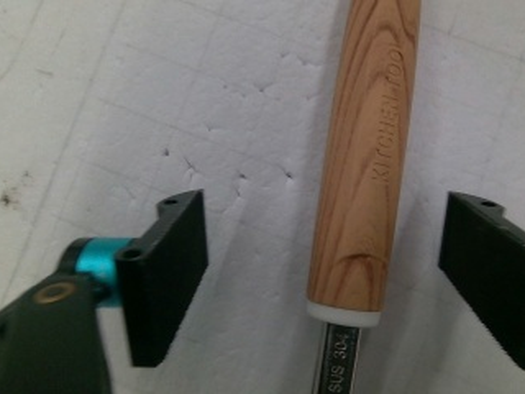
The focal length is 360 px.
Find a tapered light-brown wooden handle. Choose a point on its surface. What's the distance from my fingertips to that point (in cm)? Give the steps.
Where the fingertips would meet: at (320, 220), depth ≈ 11.4 cm
Tapered light-brown wooden handle: at (365, 155), depth ≈ 8.9 cm
Forward = object depth - fingertip depth = 8.9 - 11.4 = -2.5 cm
Right of the fingertips ≈ 0.9 cm
Down from the fingertips ≈ -1.8 cm
Total distance = sqrt(forward^2 + right^2 + down^2) = sqrt((-2.5)^2 + 0.9^2 + (-1.8)^2) = 3.2 cm
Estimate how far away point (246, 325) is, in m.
0.109
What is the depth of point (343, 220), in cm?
8.8
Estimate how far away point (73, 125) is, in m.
0.113
